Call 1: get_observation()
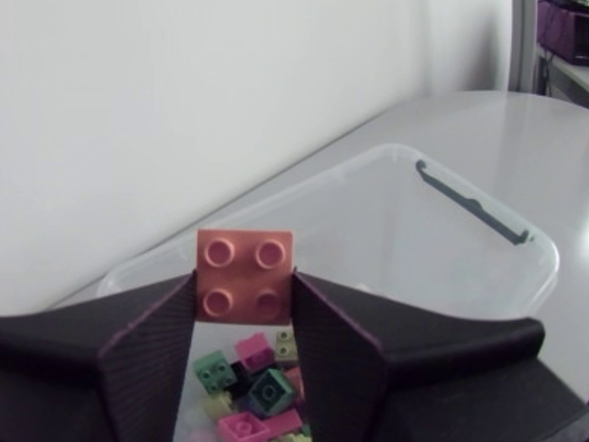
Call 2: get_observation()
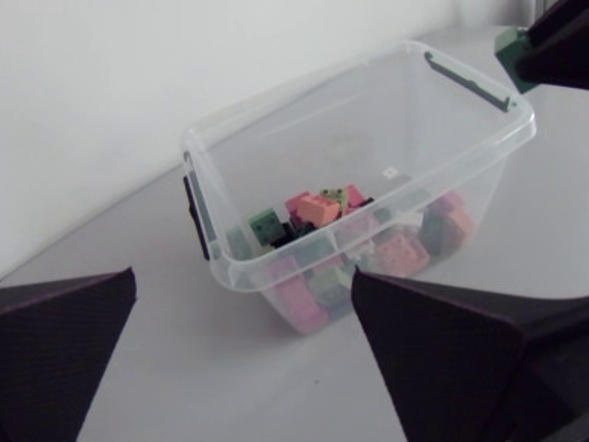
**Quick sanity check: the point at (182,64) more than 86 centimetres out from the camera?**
No.

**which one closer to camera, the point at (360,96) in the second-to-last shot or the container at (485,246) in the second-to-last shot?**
container at (485,246) in the second-to-last shot

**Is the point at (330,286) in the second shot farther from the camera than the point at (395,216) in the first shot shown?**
No.

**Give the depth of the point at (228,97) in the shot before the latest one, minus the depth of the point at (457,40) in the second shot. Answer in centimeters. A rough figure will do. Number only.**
-20

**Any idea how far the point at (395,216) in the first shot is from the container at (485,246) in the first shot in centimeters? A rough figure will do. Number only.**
10

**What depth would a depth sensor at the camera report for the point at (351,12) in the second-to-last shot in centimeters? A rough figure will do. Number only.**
56

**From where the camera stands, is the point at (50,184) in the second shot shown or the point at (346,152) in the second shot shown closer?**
point at (346,152) in the second shot shown

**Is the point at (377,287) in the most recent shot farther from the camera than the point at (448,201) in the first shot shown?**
No.

